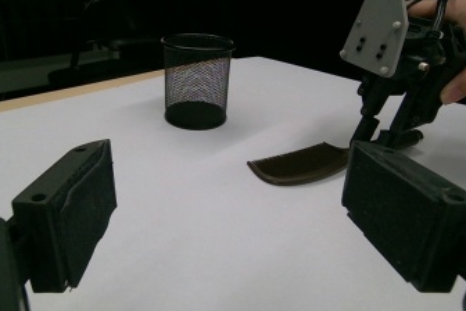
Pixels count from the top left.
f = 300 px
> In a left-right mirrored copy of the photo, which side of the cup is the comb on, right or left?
left
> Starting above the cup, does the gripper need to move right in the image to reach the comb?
yes
